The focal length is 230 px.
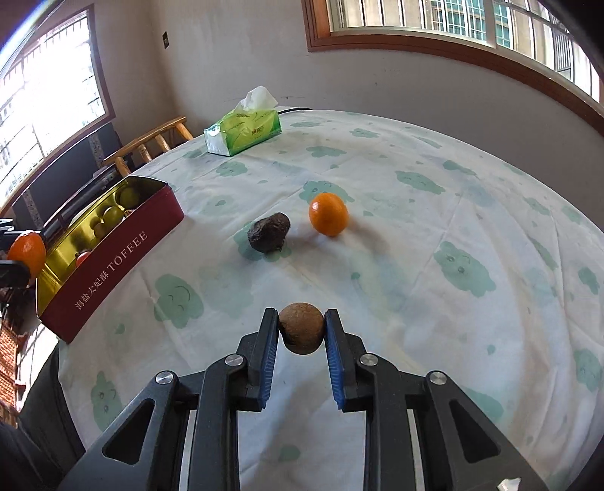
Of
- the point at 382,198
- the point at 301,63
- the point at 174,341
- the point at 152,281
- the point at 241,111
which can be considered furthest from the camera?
the point at 301,63

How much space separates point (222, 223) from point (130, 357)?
0.17 meters

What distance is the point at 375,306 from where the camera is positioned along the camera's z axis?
0.16 metres

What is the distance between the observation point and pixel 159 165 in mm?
444

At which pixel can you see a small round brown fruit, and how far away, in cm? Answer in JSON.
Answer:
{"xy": [302, 332], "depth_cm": 10.5}

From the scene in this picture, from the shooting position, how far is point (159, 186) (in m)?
0.25

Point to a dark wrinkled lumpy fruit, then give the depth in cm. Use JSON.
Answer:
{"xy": [269, 232], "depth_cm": 18.7}

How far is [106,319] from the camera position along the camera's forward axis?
0.17 meters

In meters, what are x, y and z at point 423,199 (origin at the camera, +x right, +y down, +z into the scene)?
(0.140, -0.065, 0.235)

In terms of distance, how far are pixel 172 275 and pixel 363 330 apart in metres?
0.18

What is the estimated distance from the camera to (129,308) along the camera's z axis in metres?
0.18

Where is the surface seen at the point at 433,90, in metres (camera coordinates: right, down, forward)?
(0.457, -0.575, 0.550)

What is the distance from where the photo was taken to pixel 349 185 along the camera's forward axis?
0.27 m

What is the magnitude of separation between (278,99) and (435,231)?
122.9cm

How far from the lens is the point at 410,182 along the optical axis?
0.856 feet

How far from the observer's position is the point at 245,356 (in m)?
0.08

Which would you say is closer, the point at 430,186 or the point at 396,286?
the point at 396,286

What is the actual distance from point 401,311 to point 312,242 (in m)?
0.10

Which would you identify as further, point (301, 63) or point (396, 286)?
point (301, 63)
